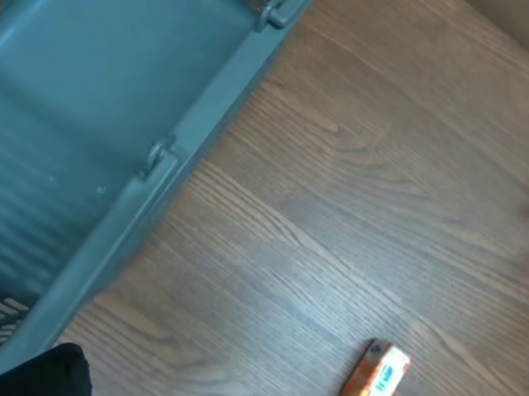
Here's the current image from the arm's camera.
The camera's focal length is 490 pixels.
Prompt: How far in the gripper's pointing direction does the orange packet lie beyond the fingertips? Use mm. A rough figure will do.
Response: 266mm

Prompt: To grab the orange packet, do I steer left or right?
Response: right

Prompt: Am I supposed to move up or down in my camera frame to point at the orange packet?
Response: down

